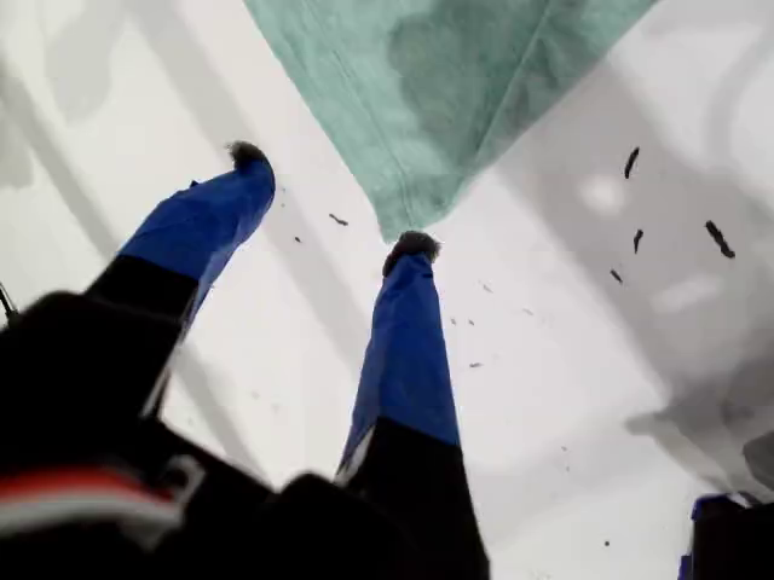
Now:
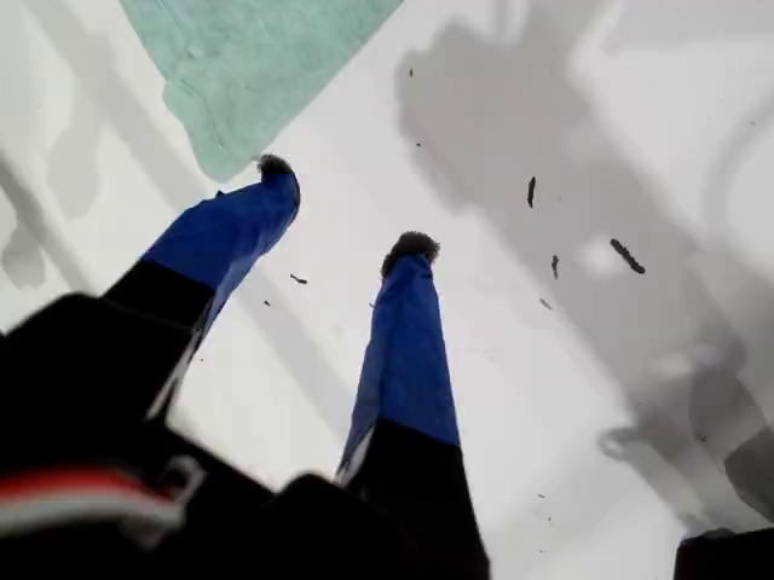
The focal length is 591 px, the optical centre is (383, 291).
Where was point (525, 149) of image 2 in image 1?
[635, 112]
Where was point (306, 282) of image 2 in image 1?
[347, 223]
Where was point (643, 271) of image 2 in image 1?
[733, 256]
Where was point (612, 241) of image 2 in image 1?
[708, 223]
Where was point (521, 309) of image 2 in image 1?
[589, 278]
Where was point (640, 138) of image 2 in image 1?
[771, 120]
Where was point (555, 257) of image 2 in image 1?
[640, 232]
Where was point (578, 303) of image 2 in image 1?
[655, 280]
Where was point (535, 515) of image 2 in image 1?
[557, 469]
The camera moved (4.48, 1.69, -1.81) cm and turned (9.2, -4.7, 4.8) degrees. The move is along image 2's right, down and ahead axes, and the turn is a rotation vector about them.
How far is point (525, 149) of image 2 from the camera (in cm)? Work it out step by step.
In image 1: (635, 112)
Lens distortion: small
Without the rotation = (635, 112) rotated by (-9.2, 4.7, -4.8) degrees = (671, 185)
Disparity in x = 671 - 525 = 146 px
Pixels from centre = 671 - 383 = 288 px
Depth = (focal length * move right - pixels from centre * move ahead) / disparity = (591 * 4.48 - 288 * (-1.81)) / 146 = (2647.68 - (-521.28)) / 146 = 3168.96 / 146 = 21.7 cm
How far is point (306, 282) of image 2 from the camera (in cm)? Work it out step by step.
In image 1: (347, 223)
Lens distortion: small
Without the rotation = (347, 223) rotated by (-9.2, 4.7, -4.8) degrees = (394, 319)
Disparity in x = 394 - 306 = 88 px
Pixels from centre = 394 - 383 = 11 px
Depth = (focal length * move right - pixels from centre * move ahead) / disparity = (591 * 4.48 - 11 * (-1.81)) / 88 = (2647.68 - (-19.91)) / 88 = 2667.59 / 88 = 30.3 cm
